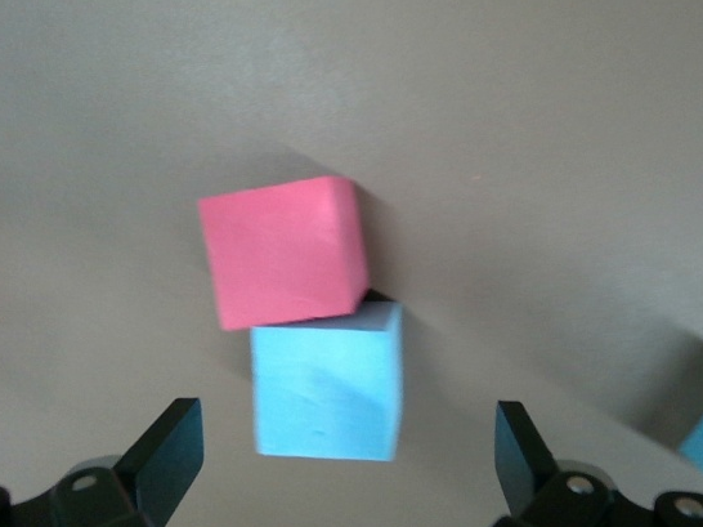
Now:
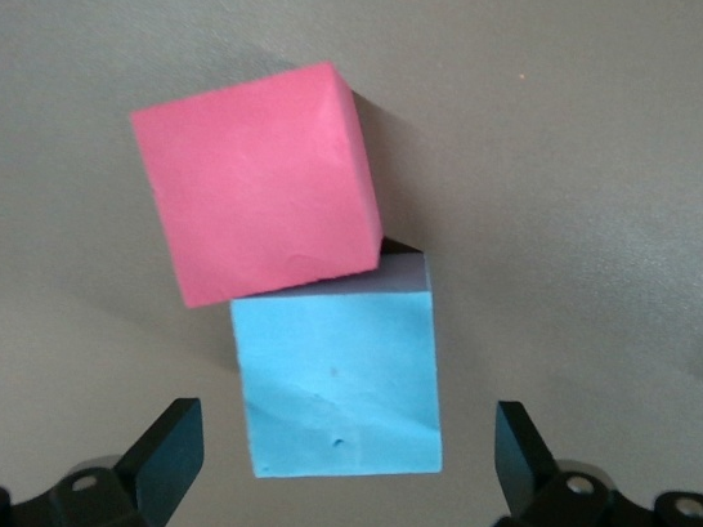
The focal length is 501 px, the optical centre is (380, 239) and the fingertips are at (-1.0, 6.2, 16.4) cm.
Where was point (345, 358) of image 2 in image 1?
[326, 374]
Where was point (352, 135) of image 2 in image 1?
[344, 222]
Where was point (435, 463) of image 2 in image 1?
[386, 454]
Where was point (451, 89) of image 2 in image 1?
[424, 184]
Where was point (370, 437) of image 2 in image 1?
[341, 431]
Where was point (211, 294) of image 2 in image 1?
[239, 322]
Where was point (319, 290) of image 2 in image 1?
[312, 325]
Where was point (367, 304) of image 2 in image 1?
[343, 337]
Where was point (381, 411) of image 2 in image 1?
[350, 413]
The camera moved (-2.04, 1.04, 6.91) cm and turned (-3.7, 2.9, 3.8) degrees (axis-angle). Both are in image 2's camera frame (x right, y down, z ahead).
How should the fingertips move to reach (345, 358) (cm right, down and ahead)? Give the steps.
Match in image 1: (326, 374)
Lens distortion: small
Without the rotation = (326, 374) rotated by (3.7, -2.9, -3.8) degrees = (309, 345)
Shift in x = 309 - 345 = -36 px
Pixels from centre = 309 - 380 = -71 px
Depth = (focal length · move right - pixels from centre · move ahead) / shift = (501 · (-2.04) - (-71) · 6.91) / (-36) = (-1022.04 - (-490.61)) / (-36) = -531.43 / (-36) = 14.8 cm
Right of the camera = (x - centre x) · depth / focal length = (345 - 380) · 14.8 / 501 = -1.0 cm
Down from the camera = (y - centre y) · depth / focal length = (358 - 239) · 14.8 / 501 = 3.5 cm
Offset = (right, down, depth) - fingertips = (-1.0, 3.5, 14.8) - (-1.0, 6.2, 16.4) = (0.0, -2.7, -1.6) cm
Between the fingers? no
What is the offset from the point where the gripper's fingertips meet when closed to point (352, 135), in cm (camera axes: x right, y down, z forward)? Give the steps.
Match in image 1: (344, 222)
Lens distortion: small
Without the rotation = (344, 222) rotated by (3.7, -2.9, -3.8) degrees = (316, 193)
Shift in y = 193 - 135 = 58 px
Pixels from centre = 193 - 239 = -46 px
Depth = (focal length · move down - pixels from centre · move ahead) / shift = (501 · 1.04 - (-46) · 6.91) / 58 = (521.04 - (-317.86)) / 58 = 838.9 / 58 = 14.5 cm
Right of the camera = (x - centre x) · depth / focal length = (352 - 380) · 14.5 / 501 = -0.8 cm
Down from the camera = (y - centre y) · depth / focal length = (135 - 239) · 14.5 / 501 = -3.0 cm
Offset = (right, down, depth) - fingertips = (-0.8, -3.0, 14.5) - (-1.0, 6.2, 16.4) = (0.2, -9.2, -1.9) cm
Between the fingers? no
